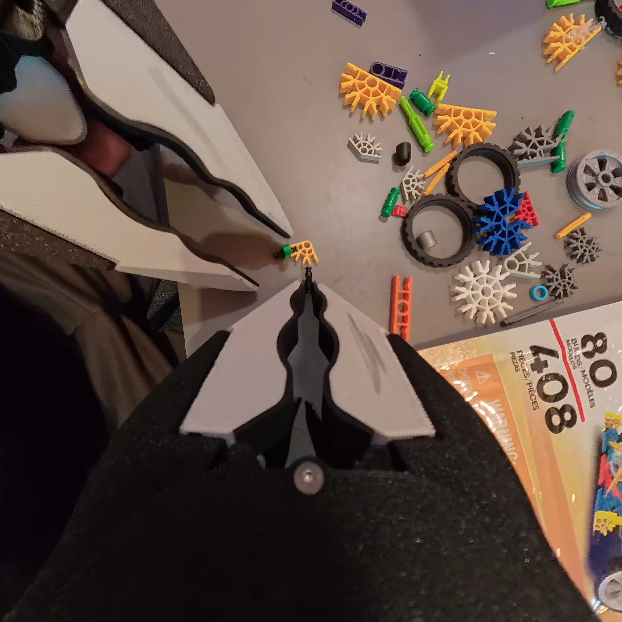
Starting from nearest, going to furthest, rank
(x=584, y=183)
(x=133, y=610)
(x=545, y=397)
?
(x=133, y=610) → (x=545, y=397) → (x=584, y=183)

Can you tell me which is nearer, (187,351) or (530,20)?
(187,351)

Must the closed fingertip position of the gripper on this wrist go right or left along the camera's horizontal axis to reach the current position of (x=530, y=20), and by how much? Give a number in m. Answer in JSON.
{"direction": "right", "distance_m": 0.147}

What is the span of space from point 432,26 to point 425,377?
231 millimetres

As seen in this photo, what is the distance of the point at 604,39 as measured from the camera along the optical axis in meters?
0.18

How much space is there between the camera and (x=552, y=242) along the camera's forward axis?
0.546 ft

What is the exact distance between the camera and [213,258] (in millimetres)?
125

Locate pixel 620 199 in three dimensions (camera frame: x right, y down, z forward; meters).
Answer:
(0.194, -0.070, 0.164)

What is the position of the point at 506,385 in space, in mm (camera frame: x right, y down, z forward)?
(108, 41, 144)

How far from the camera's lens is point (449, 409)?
0.228 feet

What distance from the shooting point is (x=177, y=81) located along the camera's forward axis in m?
0.09

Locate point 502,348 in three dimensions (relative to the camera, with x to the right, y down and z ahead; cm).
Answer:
(10.7, 2.1, 14.6)

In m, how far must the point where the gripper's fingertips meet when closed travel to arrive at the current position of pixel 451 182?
0.11

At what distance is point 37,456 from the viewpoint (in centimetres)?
16.4

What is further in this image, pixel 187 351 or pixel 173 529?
pixel 187 351

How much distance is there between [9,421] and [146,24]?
21.8 cm

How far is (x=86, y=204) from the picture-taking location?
0.300ft

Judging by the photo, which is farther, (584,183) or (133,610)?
(584,183)

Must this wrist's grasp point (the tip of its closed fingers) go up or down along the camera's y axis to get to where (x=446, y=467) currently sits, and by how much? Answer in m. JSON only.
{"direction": "down", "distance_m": 0.049}

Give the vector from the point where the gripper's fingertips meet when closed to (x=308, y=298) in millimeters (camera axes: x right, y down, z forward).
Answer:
(-2, 7, 4)

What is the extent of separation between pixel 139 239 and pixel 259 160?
9.4 centimetres

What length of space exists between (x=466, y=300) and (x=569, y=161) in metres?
0.12

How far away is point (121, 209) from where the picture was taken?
9.8 cm

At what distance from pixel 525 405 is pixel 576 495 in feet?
0.19

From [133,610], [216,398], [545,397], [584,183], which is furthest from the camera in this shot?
[584,183]

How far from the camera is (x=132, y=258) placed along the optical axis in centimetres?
10.3

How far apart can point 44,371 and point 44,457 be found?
0.07 meters
